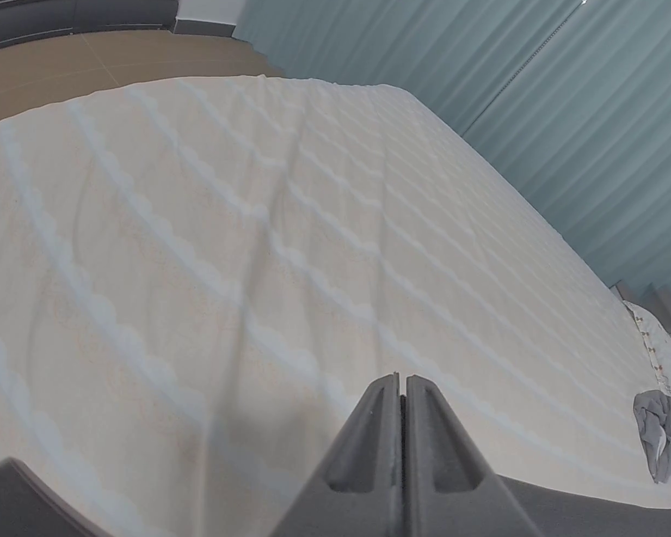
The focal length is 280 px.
Measured point to point, the surface at (337,322) and the surface at (605,349) are 73 centimetres apart.
Relative to the camera, the surface at (337,322) sits at a depth of 24 centimetres.
The actual distance between the surface at (321,66) and the surface at (415,302) is close to 176 centimetres.
In the depth comparison of the surface at (605,349) and the surface at (415,302), the closer one is the surface at (415,302).
For the surface at (321,66) versus the surface at (623,418), closer to the camera is the surface at (623,418).
